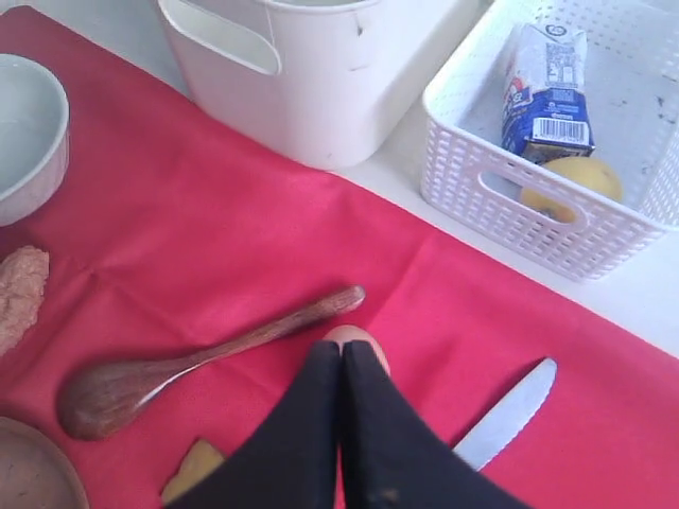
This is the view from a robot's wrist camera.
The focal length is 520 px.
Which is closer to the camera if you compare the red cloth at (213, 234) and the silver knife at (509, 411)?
The silver knife.
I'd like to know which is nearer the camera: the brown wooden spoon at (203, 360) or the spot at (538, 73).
The brown wooden spoon at (203, 360).
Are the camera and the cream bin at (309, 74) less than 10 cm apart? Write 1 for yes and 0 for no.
0
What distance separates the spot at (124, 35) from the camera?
Approx. 42.0 cm.
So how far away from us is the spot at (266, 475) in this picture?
Approx. 6.8 cm.
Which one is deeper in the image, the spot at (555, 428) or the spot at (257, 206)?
The spot at (257, 206).
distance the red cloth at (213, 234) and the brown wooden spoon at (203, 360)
Approx. 8.1 cm.
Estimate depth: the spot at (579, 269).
Approx. 31.1 cm.
